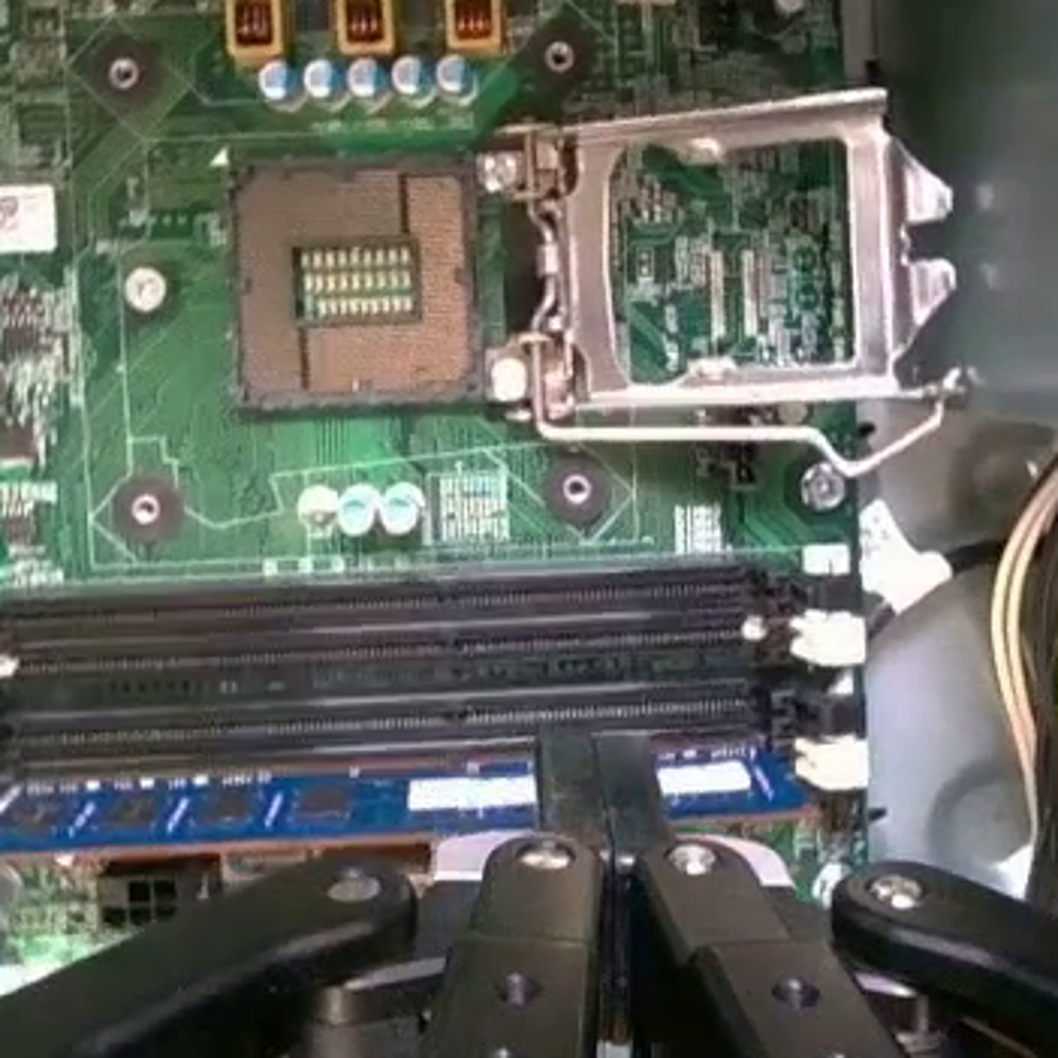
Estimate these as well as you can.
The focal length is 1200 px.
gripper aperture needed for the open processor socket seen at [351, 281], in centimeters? ~4.0 cm
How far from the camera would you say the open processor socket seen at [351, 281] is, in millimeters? ~207 mm
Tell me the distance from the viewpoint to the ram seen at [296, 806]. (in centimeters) ~18.9 cm
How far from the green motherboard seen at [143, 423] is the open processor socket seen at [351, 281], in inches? ~1.7 in
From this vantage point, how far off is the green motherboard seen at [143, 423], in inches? ~8.2 in
